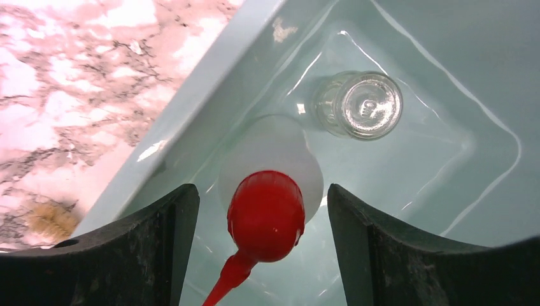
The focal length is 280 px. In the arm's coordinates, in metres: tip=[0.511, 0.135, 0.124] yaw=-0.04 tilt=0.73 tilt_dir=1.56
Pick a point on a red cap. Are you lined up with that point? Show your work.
Red cap: at (265, 213)
Where the gripper would land if lowered straight down: (261, 189)
Offset right in the image ≈ 0.005 m
Offset up in the image ≈ 0.004 m
Image right, in the arm's axes = (cos(yaw), sin(yaw)) = (cos(-0.04), sin(-0.04)) = (0.999, -0.040)
Image up, in the arm's axes = (-sin(yaw), cos(yaw)) = (0.040, 0.999)
Move = offset right × image right + offset up × image up = 0.005 × (0.999, -0.040) + 0.004 × (0.040, 0.999) = (0.005, 0.004) m
New position = tip + move = (0.511, 0.135) + (0.005, 0.004) = (0.516, 0.139) m
Distance to move = √(0.005² + 0.004²) = 0.006 m
Lined up (within 0.02 m)? 0.006 < 0.02, so yes
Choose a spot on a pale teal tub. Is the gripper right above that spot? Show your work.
Pale teal tub: at (447, 173)
Where the gripper would land if lowered straight down: (261, 189)
Offset right in the image ≈ 0.159 m
Offset up in the image ≈ -0.013 m (measured in the arm's xy plane; from this camera angle, the point appears above the landing spot)
Image right, in the arm's axes = (cos(yaw), sin(yaw)) = (cos(-0.04), sin(-0.04)) = (0.999, -0.040)
Image up, in the arm's axes = (-sin(yaw), cos(yaw)) = (0.040, 0.999)
Move = offset right × image right + offset up × image up = 0.159 × (0.999, -0.040) + (-0.013) × (0.040, 0.999) = (0.158, -0.019) m
New position = tip + move = (0.511, 0.135) + (0.158, -0.019) = (0.669, 0.116) m
Distance to move = √(0.158² + (-0.019)²) = 0.159 m
Lined up (within 0.02 m)? 0.159 ≥ 0.02, so no
